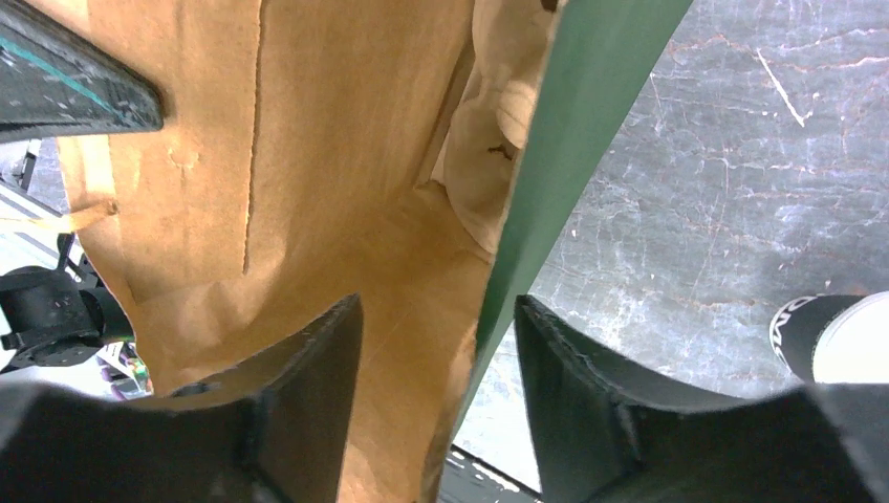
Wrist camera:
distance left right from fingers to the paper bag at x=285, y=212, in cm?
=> Left 6.1 cm.
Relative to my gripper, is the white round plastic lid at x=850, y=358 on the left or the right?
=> Right.
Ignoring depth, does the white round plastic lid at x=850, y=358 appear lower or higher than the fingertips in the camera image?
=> Lower.
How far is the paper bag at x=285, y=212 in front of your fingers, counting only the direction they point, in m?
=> 0.045 m.
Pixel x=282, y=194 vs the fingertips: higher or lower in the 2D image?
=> Higher.
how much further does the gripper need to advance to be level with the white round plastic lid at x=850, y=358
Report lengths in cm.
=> 3.1 cm.
